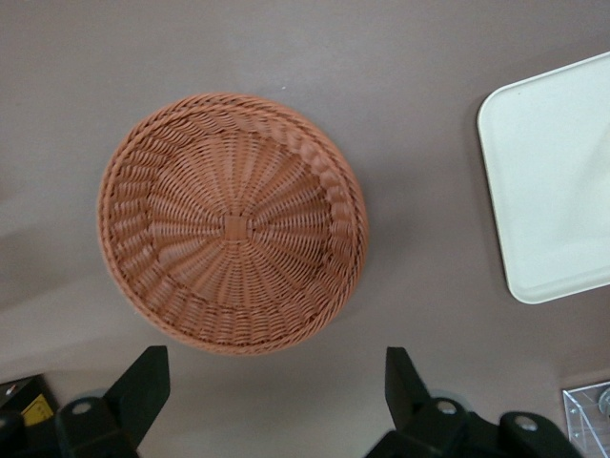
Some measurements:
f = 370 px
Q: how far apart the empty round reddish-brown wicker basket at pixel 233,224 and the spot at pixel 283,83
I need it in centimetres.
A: 16.7
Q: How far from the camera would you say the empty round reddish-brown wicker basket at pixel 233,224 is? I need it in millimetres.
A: 431
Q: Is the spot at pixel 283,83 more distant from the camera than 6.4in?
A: Yes.
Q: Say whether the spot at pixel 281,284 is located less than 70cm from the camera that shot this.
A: Yes.
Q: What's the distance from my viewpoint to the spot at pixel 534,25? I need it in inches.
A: 15.0
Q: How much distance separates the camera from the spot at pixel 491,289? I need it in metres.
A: 0.465
